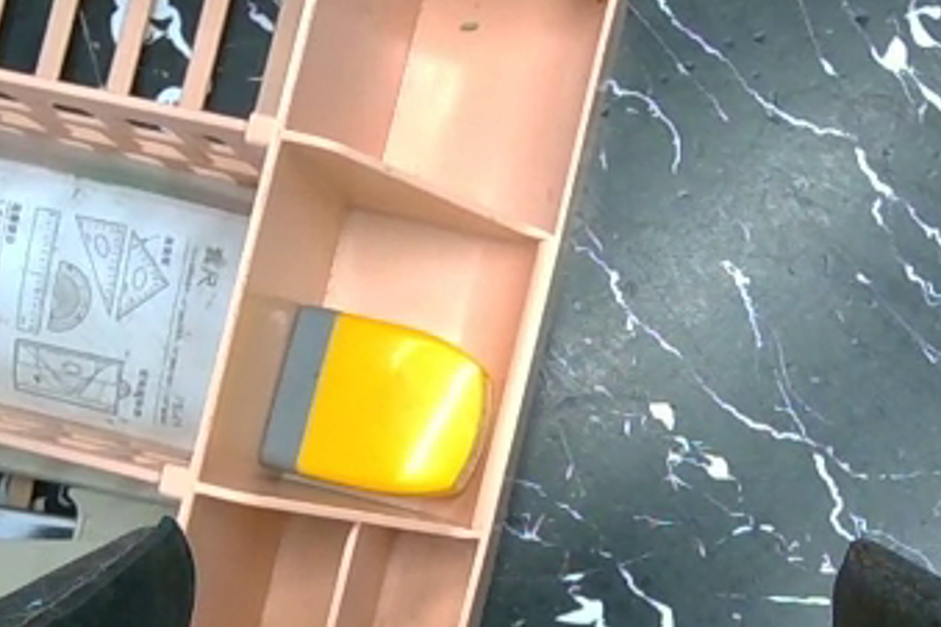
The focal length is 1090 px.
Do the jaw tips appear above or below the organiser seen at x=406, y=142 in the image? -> below
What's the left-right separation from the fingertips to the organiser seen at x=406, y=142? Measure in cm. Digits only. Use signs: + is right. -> -3.3
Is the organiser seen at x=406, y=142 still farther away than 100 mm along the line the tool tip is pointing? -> yes
